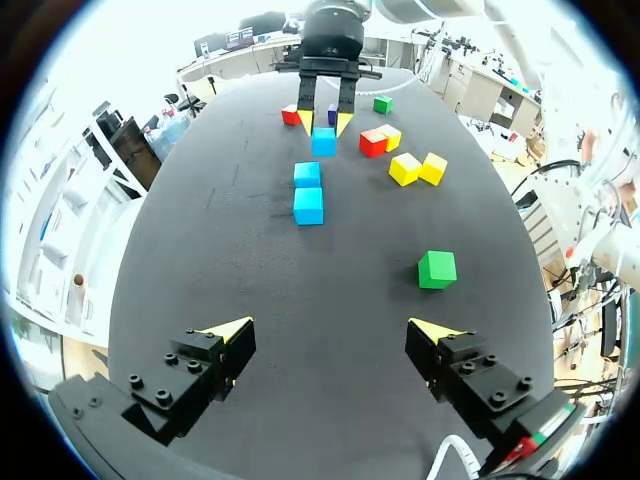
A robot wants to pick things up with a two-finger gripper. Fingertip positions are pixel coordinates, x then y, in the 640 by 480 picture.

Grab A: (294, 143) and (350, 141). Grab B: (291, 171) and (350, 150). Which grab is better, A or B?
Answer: A

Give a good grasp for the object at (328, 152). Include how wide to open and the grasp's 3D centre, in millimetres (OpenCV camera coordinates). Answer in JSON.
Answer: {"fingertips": [[296, 152], [349, 133]], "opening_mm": 84, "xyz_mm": [-8, -141, 266]}

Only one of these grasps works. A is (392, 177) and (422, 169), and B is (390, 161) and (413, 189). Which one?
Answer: B

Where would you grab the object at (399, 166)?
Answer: [[389, 162], [419, 185]]

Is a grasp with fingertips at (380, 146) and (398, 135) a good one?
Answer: No

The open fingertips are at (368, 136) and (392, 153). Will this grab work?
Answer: Yes

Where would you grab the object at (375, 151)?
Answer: [[358, 135], [395, 158]]

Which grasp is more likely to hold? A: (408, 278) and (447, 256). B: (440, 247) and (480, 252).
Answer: A

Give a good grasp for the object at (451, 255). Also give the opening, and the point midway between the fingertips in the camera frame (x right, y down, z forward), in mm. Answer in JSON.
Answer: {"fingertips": [[403, 276], [459, 275]], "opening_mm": 70, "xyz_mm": [110, 34, 203]}

